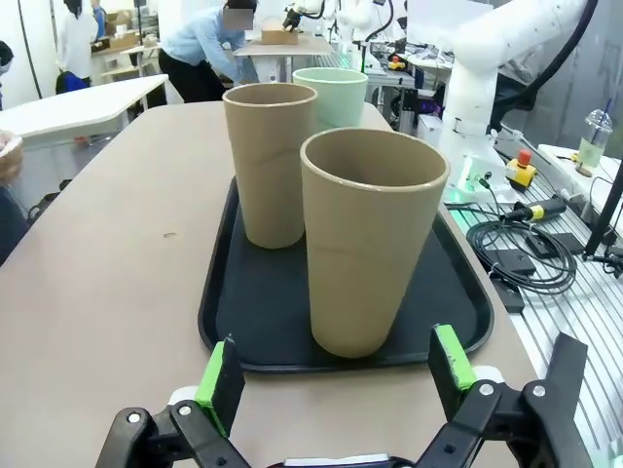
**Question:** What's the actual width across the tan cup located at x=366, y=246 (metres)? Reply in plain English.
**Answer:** Around 0.072 m across.

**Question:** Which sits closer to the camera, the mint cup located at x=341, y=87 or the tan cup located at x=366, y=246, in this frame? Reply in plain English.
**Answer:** The tan cup is nearer the lens.

